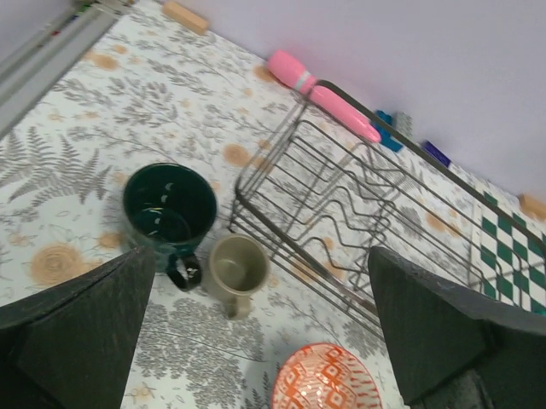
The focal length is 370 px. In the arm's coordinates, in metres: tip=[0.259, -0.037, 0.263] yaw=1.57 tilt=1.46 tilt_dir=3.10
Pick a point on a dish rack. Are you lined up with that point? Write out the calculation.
Dish rack: pixel (336, 196)
Going straight down, the gripper lands at: (157, 363)
Error right in the picture ≈ 0.226 m
Error up in the picture ≈ 0.254 m
Picture right, in the arm's axes = (cos(yaw), sin(yaw)) = (cos(1.57), sin(1.57)) = (0.001, 1.000)
Picture up, in the arm's axes = (-sin(yaw), cos(yaw)) = (-1.000, 0.001)
Move = error right · picture right + error up · picture up = 0.226 · (0.001, 1.000) + 0.254 · (-1.000, 0.001) = (-0.254, 0.226) m
Target = tip + move = (0.259, -0.037) + (-0.254, 0.226) = (0.005, 0.189) m
Distance to move = √((-0.254)² + 0.226²) = 0.340 m
Lined up (within 0.02 m)? 0.340 ≥ 0.02, so no
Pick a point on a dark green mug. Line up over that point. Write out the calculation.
Dark green mug: pixel (168, 196)
Going straight down, the gripper lands at: (157, 363)
Error right in the picture ≈ -0.020 m, ignoring height (the point only appears right of the landing spot because of the viewpoint)
Error up in the picture ≈ 0.162 m
Picture right, in the arm's axes = (cos(yaw), sin(yaw)) = (cos(1.57), sin(1.57)) = (0.001, 1.000)
Picture up, in the arm's axes = (-sin(yaw), cos(yaw)) = (-1.000, 0.001)
Move = error right · picture right + error up · picture up = -0.020 · (0.001, 1.000) + 0.162 · (-1.000, 0.001) = (-0.162, -0.020) m
Target = tip + move = (0.259, -0.037) + (-0.162, -0.020) = (0.097, -0.057) m
Distance to move = √((-0.162)² + (-0.020)²) = 0.163 m
Lined up to begin with (within 0.02 m)? 0.163 ≥ 0.02, so no
